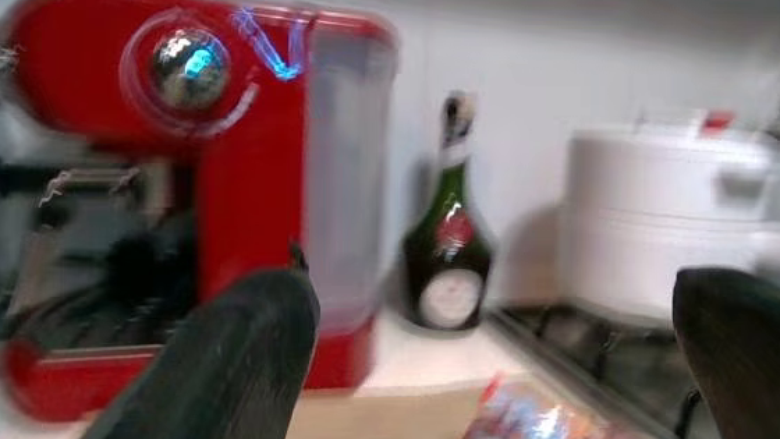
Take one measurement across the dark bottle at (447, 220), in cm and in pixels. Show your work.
Actual size ~ 23.3 cm
Edges: (447, 101), (447, 329)
Size in the image = 329 - 101 = 228 px
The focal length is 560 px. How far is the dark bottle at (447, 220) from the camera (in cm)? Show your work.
Depth = focal length * actual size / size in the image = 560 * 23.3 / 228 = 57.2 cm
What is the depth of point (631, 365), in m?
0.497
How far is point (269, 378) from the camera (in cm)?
7.5
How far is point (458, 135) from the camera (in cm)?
57.4
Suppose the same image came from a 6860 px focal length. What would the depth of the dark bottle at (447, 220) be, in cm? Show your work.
Depth = focal length * actual size / size in the image = 6860 * 23.3 / 228 = 701.0 cm
